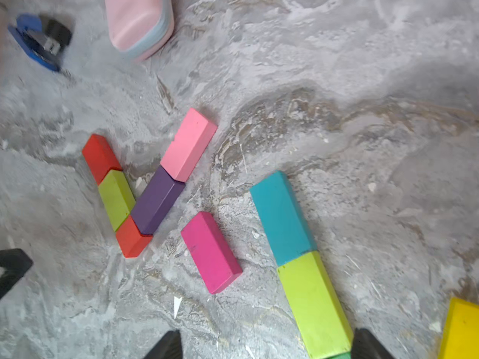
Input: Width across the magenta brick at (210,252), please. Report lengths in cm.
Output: 3 centimeters
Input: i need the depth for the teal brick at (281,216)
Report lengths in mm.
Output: 185 millimeters
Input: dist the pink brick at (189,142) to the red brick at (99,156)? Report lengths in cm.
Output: 14 centimeters
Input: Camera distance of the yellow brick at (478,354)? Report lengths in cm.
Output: 13 centimeters
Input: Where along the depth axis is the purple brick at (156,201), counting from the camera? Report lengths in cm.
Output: 25 centimeters
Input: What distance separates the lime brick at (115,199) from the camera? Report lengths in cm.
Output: 27 centimeters
